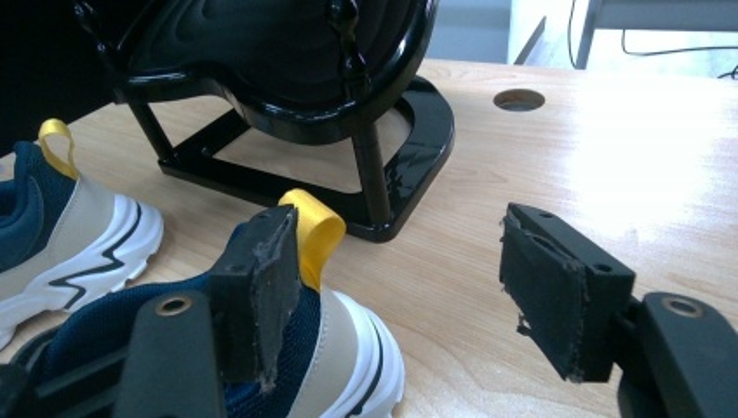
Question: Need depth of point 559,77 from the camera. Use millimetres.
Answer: 405

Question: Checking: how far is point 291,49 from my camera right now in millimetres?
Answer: 245

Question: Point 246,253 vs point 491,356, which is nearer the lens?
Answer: point 246,253

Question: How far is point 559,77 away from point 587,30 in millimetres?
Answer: 1312

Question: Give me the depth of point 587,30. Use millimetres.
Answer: 1423

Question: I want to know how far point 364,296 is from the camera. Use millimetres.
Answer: 235

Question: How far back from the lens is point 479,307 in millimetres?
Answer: 217

